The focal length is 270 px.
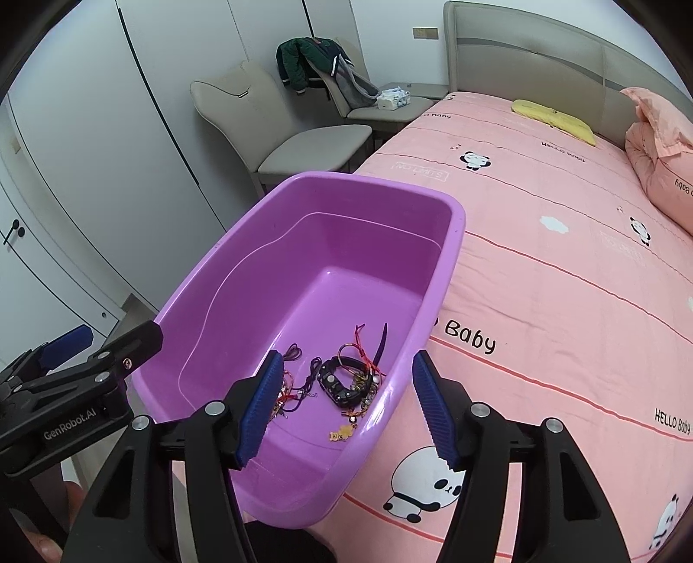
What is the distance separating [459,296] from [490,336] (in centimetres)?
8.3

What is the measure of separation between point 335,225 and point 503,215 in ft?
1.254

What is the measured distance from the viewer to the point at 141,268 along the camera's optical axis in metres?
0.870

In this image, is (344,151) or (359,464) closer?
(359,464)

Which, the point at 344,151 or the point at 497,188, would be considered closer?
the point at 497,188

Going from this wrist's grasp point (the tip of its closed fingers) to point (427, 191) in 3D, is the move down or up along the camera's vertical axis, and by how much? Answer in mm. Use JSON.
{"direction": "up", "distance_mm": 158}

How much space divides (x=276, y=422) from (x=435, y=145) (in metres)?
0.845

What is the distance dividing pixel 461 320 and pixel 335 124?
163.0 cm

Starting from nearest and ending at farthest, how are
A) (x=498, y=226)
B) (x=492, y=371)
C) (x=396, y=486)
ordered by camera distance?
(x=396, y=486) < (x=492, y=371) < (x=498, y=226)

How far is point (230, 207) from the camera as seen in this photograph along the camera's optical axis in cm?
115.0

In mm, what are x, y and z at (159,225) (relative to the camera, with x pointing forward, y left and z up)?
(874, 786, 291)

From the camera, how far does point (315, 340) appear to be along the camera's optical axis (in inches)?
15.80

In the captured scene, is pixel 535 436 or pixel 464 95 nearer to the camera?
pixel 535 436

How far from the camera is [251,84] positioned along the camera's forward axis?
80.7 cm

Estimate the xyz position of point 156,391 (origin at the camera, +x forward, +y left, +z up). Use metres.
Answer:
(0.204, 0.194, -0.097)

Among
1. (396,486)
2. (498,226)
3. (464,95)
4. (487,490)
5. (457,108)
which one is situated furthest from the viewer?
(464,95)

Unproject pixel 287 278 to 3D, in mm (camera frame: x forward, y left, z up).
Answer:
(409, 95, 27)

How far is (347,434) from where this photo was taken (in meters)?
0.313

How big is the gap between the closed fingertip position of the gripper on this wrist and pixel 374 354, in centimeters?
25.1

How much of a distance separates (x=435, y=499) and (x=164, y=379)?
0.351 metres

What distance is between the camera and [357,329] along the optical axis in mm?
401

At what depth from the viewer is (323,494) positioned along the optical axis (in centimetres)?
13.0

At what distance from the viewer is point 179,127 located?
2.443 ft

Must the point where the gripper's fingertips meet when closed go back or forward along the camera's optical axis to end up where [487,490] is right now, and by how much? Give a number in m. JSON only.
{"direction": "back", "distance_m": 0.081}

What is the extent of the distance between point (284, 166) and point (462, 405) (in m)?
0.979

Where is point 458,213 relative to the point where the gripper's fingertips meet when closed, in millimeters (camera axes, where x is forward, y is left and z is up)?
(126, -115, 123)

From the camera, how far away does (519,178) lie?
573mm
